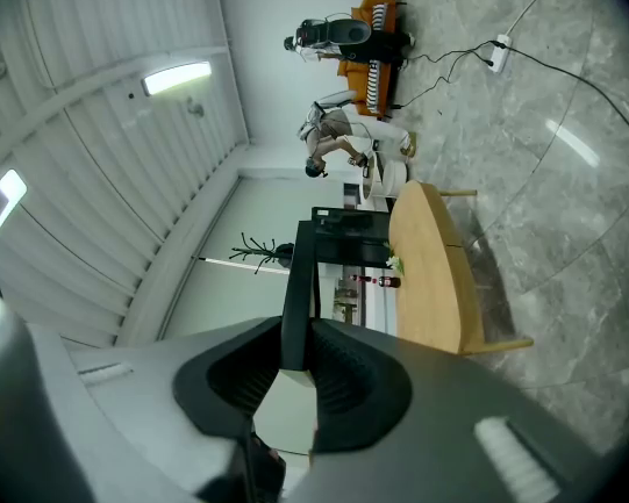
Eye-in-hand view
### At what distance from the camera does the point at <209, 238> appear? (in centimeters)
221.9 cm

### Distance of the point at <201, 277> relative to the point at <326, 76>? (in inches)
140.8 in

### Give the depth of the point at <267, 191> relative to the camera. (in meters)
2.708 m

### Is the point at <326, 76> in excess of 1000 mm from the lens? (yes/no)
yes

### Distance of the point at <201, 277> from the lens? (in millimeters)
1920 mm

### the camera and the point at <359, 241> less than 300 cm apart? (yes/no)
yes

